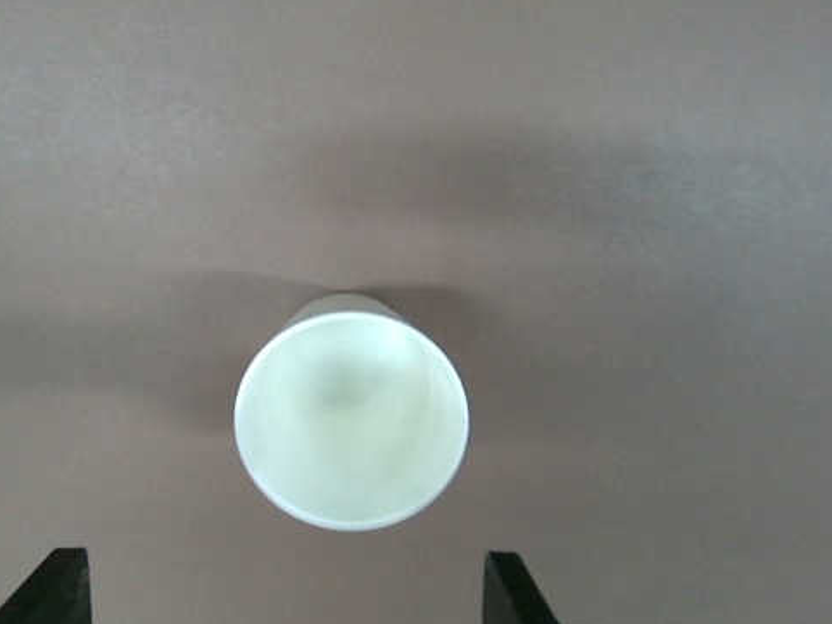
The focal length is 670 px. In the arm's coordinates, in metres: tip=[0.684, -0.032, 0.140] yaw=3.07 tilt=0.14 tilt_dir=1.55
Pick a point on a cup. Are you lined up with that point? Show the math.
Cup: pixel (351, 405)
Spot straight below the gripper: (303, 399)
Error right in the image ~ 0.022 m
Error up in the image ~ -0.002 m
Image right, in the arm's axes = (cos(yaw), sin(yaw)) = (cos(3.07), sin(3.07)) = (-0.997, 0.072)
Image up, in the arm's axes = (-sin(yaw), cos(yaw)) = (-0.072, -0.997)
Move = error right * image right + error up * image up = 0.022 * (-0.997, 0.072) + (-0.002) * (-0.072, -0.997) = (-0.022, 0.004) m
New position = tip + move = (0.684, -0.032) + (-0.022, 0.004) = (0.662, -0.028) m
Distance to move = sqrt((-0.022)**2 + 0.004**2) = 0.022 m
Lined up (within 0.02 m)? 0.022 >= 0.02, so no
